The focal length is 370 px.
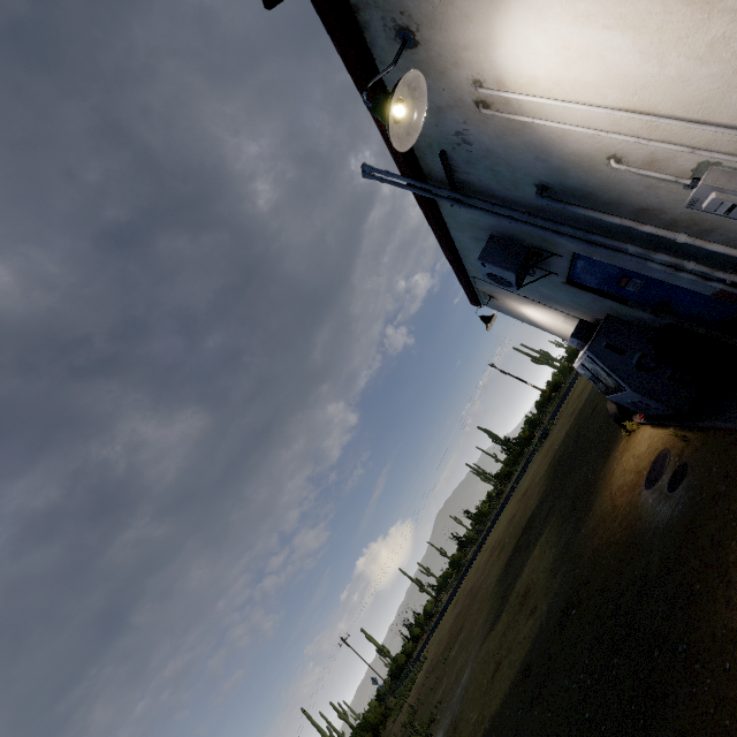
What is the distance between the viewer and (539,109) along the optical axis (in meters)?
2.60

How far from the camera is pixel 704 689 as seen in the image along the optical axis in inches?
105

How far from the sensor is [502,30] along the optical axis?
85.7 inches

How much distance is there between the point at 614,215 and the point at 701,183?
0.82 m

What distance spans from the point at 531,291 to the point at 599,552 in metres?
4.56

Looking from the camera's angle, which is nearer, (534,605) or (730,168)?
(730,168)

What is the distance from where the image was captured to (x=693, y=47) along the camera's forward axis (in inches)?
69.9

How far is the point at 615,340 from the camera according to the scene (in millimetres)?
5492

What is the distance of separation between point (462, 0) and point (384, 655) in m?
76.2

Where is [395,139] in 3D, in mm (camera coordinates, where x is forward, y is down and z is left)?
(2584, -1603, -190)

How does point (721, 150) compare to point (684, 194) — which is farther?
point (684, 194)

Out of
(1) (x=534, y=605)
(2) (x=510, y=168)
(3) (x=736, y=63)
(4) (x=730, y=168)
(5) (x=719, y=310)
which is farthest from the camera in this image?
(1) (x=534, y=605)

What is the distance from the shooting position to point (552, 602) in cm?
732

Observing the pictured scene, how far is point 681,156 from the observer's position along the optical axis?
93.5 inches

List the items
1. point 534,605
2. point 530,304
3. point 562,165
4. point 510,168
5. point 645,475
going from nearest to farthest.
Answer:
point 562,165
point 510,168
point 645,475
point 530,304
point 534,605

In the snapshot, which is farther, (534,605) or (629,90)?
(534,605)

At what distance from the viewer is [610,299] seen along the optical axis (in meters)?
5.09

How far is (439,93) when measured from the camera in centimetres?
294

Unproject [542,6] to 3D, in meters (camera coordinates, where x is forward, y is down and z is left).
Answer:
(1.94, -1.91, -0.92)

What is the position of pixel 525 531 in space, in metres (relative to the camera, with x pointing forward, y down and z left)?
(15.51, 6.86, -6.62)

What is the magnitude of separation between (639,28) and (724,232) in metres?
1.82

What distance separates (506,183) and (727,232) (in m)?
1.80

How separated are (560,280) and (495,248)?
124 centimetres
